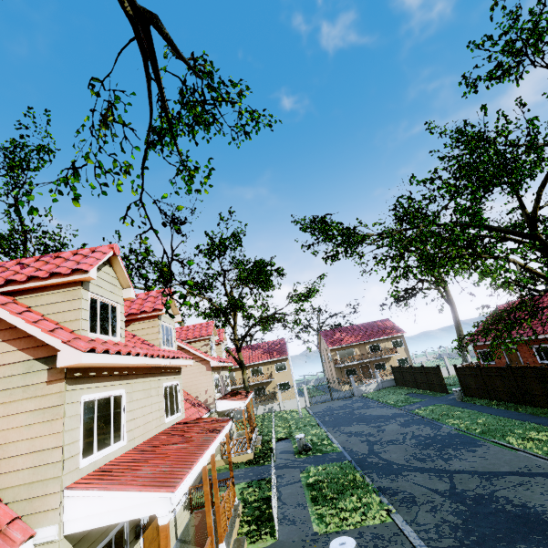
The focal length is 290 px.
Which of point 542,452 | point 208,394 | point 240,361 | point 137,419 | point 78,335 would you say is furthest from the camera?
point 240,361

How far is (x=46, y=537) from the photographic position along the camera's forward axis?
208 inches

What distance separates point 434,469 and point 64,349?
14976 mm

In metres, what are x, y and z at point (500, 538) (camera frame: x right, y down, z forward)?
(6.19, 7.23, 7.98)

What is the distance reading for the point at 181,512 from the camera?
11039 millimetres

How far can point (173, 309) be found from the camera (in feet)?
45.4

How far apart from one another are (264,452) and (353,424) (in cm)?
789

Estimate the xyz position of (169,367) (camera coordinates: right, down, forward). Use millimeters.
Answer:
(-4336, 3904, 12248)

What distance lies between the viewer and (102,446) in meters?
7.06

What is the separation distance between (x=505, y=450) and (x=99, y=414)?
16611 mm

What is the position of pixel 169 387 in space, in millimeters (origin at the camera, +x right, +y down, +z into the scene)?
(-4252, 4607, 12023)

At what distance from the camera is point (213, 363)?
20386 millimetres

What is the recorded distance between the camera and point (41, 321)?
250 inches

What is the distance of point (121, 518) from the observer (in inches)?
215

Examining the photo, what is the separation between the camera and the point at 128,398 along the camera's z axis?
8.50 meters

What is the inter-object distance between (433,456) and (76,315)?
1638cm

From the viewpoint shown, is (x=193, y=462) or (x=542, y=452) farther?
(x=542, y=452)

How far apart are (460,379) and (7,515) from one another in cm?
2844

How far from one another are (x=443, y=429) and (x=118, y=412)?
18438mm

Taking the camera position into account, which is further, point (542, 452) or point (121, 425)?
point (542, 452)

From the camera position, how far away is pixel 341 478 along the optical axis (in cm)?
1345

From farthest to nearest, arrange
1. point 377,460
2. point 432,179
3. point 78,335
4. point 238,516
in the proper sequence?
point 377,460 > point 238,516 > point 432,179 > point 78,335

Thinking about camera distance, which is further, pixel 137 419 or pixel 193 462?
pixel 137 419
